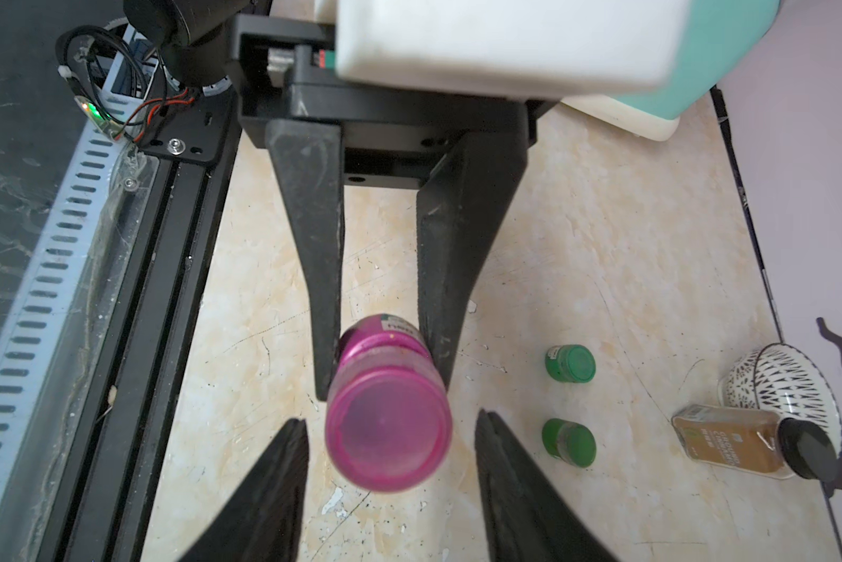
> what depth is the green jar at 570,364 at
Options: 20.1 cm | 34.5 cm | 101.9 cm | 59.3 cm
34.5 cm
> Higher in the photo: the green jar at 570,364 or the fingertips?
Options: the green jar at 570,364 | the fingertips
the green jar at 570,364
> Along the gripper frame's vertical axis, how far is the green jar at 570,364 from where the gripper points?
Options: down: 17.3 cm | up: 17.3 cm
down: 17.3 cm
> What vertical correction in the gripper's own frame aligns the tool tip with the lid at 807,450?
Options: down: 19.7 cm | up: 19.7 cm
down: 19.7 cm
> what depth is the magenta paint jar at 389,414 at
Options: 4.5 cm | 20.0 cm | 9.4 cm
9.4 cm
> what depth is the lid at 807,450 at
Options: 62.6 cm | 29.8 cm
29.8 cm
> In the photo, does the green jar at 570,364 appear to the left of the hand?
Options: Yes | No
No
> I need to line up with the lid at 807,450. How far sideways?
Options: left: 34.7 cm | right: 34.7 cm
right: 34.7 cm
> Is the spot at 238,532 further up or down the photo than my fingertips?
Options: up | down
down
